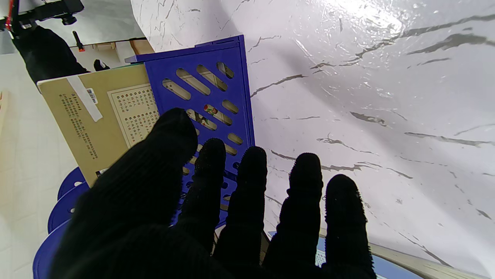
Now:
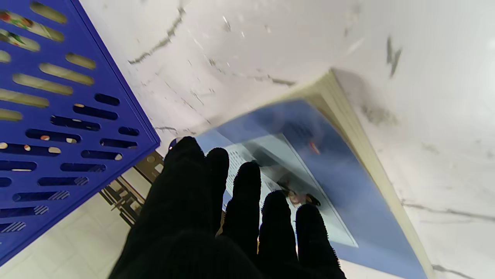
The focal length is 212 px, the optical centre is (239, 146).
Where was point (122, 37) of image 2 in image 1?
[279, 139]
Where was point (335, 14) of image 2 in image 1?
out of view
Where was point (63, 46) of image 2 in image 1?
[230, 129]
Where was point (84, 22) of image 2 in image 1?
[249, 114]
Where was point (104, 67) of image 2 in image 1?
[248, 144]
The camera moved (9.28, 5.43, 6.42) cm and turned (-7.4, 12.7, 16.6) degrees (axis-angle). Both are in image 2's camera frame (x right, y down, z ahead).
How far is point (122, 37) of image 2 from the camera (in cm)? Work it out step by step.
Match in image 1: (279, 139)
Lens distortion: small
Corrected for the turn = (279, 139) rotated by (7.4, -12.7, -16.6) degrees = (225, 107)
Disparity in x = 225 - 122 = 103 px
Pixels from centre = 225 - 239 = -14 px
Depth = (focal length * move right - pixels from centre * move ahead) / disparity = (212 * 9.28 - (-14) * 6.42) / 103 = (1967.36 - (-89.88)) / 103 = 2057.24 / 103 = 20.0 cm
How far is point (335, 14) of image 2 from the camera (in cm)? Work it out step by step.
Match in image 1: out of view, so can't triangulate
Estimated depth ~ 8.1 cm
